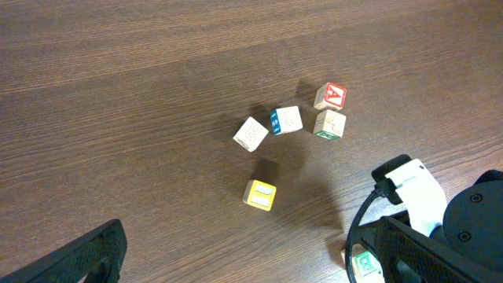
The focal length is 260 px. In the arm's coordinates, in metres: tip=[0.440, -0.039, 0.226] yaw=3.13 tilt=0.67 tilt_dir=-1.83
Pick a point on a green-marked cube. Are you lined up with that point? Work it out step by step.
Green-marked cube: pixel (330, 124)
Spot straight below the gripper: (214, 203)
Gap right in the picture ≈ 0.149 m
Gap up in the picture ≈ 0.105 m
Picture right, in the arm's axes = (cos(yaw), sin(yaw)) = (cos(3.13), sin(3.13)) = (-1.000, 0.012)
Picture up, in the arm's axes = (-sin(yaw), cos(yaw)) = (-0.012, -1.000)
Move = gap right × picture right + gap up × picture up = 0.149 × (-1.000, 0.012) + 0.105 × (-0.012, -1.000) = (-0.150, -0.103) m
Goal = tip + move = (0.440, -0.039) + (-0.150, -0.103) = (0.290, -0.142) m
Length of the move = √((-0.150)² + (-0.103)²) = 0.182 m
Lined up (within 0.02 m)? 0.182 ≥ 0.02, so no
